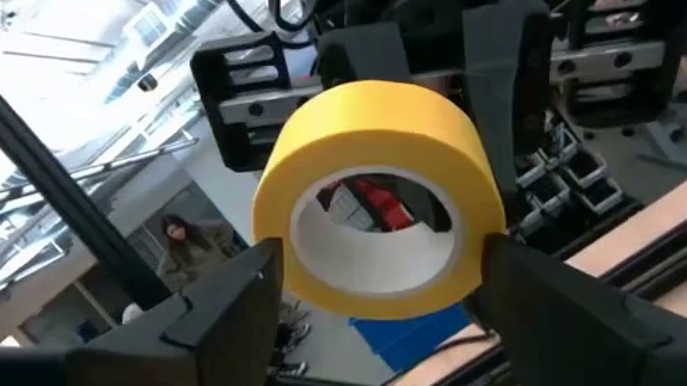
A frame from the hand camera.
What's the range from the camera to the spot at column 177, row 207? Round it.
Maybe 482 centimeters.
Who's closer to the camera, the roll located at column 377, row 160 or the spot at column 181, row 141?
the roll located at column 377, row 160
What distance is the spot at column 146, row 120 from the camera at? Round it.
Depth: 471 centimeters.
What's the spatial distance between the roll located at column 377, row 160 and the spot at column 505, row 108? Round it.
approx 5 centimeters
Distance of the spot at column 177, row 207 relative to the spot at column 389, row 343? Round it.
I get 322 centimeters.
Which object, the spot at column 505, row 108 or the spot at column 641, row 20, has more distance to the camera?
the spot at column 641, row 20
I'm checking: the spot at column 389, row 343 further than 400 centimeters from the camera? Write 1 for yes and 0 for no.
0
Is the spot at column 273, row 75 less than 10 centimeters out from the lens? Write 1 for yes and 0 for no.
0
